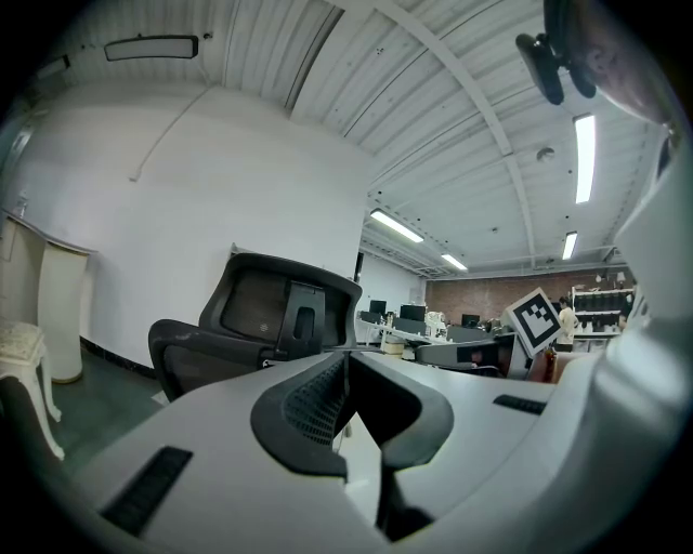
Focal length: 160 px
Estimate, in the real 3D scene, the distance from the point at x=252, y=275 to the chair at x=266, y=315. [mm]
79 mm
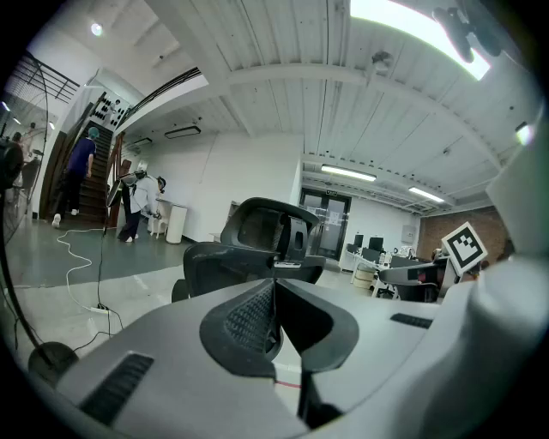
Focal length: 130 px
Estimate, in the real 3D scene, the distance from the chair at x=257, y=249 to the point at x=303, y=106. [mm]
2046 mm
